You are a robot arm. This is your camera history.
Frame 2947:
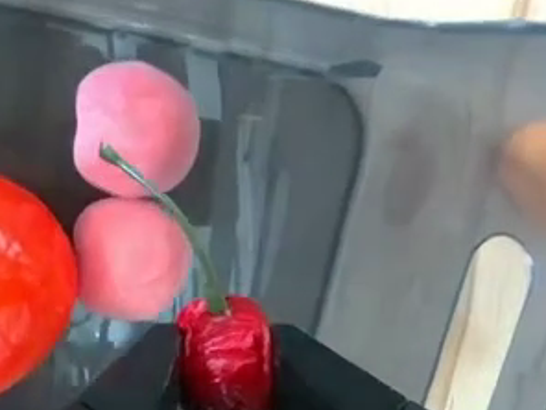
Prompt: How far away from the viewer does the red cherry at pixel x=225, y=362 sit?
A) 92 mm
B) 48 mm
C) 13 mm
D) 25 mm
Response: A

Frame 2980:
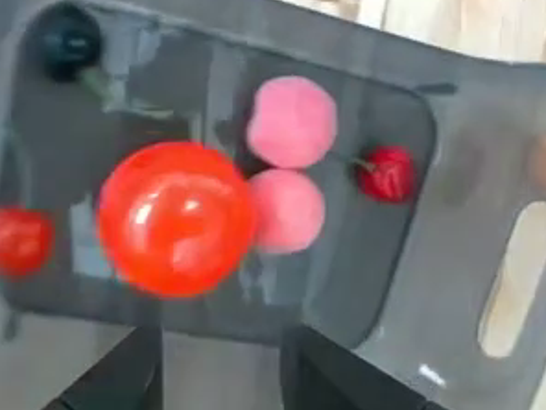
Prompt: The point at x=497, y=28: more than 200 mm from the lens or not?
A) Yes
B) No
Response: A

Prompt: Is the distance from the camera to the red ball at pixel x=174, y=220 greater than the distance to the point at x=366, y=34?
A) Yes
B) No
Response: B

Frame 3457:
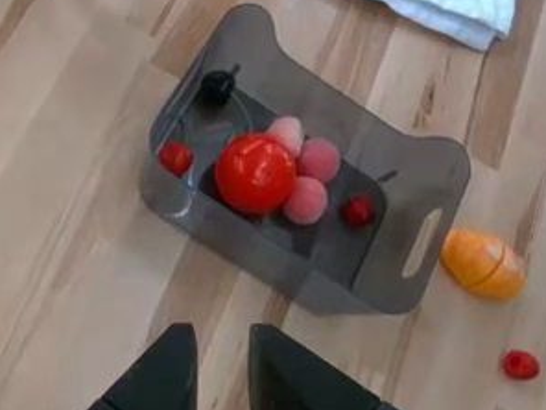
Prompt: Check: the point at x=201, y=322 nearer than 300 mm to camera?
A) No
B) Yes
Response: A

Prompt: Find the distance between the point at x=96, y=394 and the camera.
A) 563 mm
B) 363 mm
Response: B

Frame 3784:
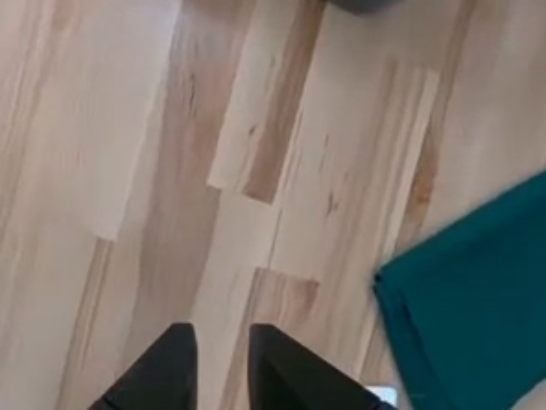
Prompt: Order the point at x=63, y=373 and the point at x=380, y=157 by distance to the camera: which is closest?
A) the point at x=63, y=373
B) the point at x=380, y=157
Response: A

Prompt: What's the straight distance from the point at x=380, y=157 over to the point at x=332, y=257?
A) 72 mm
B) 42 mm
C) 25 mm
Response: A

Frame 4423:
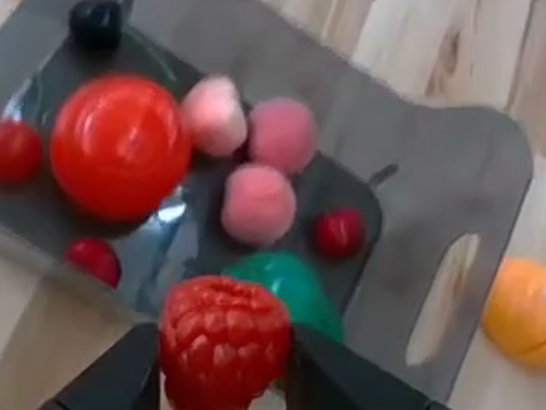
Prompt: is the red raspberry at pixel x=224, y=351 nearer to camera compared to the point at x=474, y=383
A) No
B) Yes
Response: B

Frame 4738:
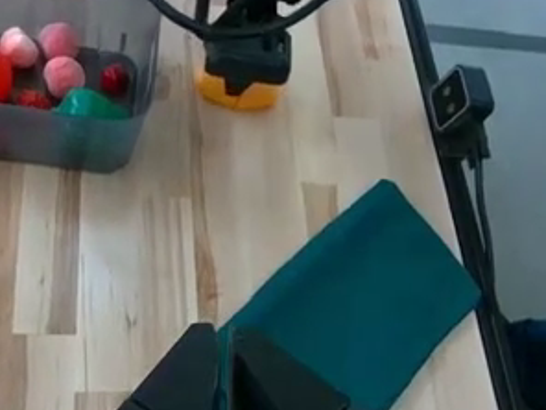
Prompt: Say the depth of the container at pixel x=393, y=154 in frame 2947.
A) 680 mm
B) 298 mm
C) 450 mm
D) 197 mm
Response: D

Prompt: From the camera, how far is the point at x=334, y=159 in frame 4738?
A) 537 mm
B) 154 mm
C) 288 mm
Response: A

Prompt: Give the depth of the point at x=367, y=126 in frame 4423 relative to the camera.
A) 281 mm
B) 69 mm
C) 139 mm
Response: A

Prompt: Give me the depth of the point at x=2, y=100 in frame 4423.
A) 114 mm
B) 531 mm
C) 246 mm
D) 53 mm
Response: C

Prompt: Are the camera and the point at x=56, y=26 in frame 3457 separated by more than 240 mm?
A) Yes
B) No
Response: A

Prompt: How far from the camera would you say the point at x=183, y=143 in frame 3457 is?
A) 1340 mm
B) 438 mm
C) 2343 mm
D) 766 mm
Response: B

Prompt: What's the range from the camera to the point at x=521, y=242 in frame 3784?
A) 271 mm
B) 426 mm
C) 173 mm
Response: B

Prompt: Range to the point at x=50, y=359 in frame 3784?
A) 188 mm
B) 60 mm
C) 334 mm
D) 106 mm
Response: C

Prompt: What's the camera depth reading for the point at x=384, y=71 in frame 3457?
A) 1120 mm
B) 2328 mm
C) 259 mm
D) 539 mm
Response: D

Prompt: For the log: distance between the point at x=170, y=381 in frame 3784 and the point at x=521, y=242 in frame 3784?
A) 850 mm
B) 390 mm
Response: B

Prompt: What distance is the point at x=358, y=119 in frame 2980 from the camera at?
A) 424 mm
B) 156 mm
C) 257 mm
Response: C

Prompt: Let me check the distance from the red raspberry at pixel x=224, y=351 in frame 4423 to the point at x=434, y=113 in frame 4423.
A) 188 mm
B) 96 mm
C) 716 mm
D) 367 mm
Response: A

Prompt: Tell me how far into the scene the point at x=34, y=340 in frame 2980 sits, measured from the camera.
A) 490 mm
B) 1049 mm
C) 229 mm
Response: C

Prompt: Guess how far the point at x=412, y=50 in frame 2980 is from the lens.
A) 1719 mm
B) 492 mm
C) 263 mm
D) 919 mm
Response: C

